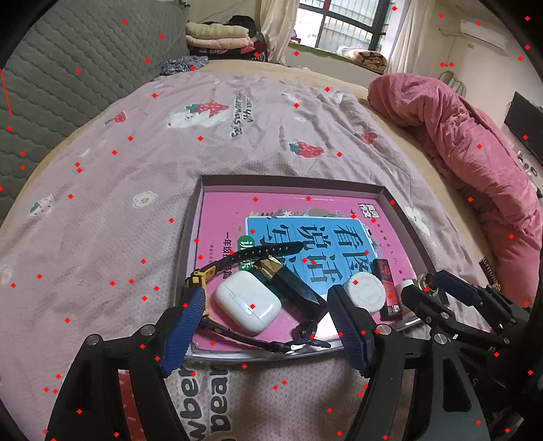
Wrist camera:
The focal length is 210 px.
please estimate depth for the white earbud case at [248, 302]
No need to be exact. 174 mm
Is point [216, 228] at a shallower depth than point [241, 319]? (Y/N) N
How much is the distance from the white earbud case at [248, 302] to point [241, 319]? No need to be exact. 17 mm
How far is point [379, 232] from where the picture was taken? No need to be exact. 282 mm
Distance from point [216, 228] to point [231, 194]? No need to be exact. 63 mm
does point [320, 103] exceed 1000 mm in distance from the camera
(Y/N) N
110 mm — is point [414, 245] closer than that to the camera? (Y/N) N
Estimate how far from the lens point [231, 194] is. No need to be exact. 287 mm
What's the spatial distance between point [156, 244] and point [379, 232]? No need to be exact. 303 mm
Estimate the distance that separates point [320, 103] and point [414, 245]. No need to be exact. 560 mm
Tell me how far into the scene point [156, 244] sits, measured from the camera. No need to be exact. 215 mm
